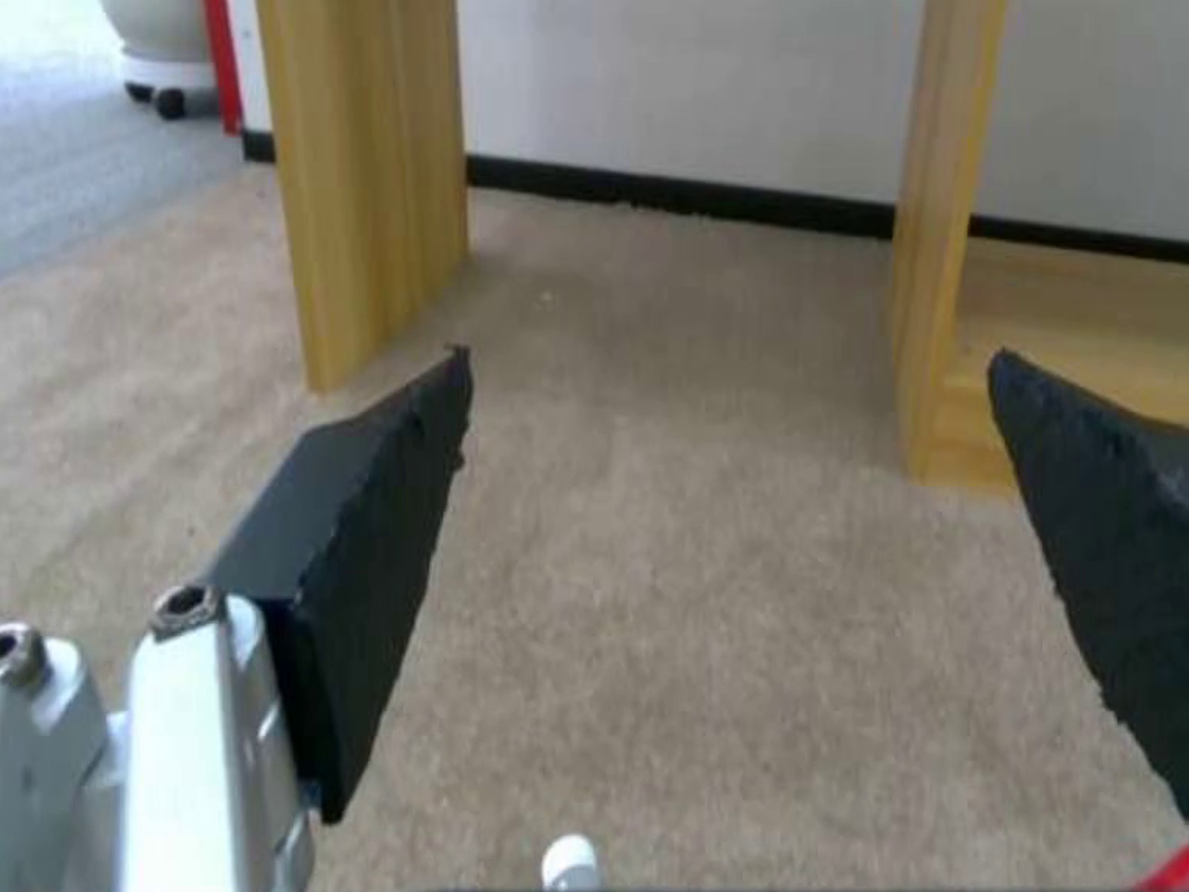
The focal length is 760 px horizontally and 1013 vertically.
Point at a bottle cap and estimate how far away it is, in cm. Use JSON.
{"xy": [568, 864], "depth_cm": 42.5}
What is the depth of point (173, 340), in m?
0.932
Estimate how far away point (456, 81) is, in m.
1.080
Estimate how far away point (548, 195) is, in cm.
139.4
